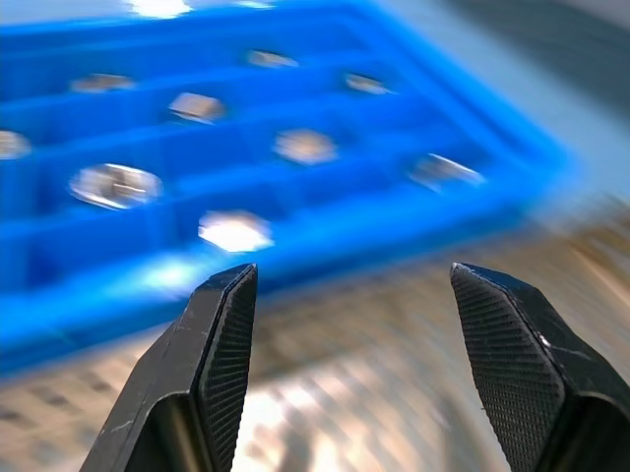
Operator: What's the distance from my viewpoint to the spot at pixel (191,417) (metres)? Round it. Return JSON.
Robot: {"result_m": 0.06}
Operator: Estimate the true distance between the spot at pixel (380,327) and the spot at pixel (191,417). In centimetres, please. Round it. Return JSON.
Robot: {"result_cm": 13}
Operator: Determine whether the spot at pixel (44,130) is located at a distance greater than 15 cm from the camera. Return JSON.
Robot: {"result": true}
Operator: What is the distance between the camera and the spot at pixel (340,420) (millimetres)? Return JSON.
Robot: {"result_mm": 152}
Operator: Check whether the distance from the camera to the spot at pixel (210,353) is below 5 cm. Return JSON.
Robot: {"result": false}
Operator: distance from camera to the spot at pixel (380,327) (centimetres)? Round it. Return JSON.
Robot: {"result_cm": 18}
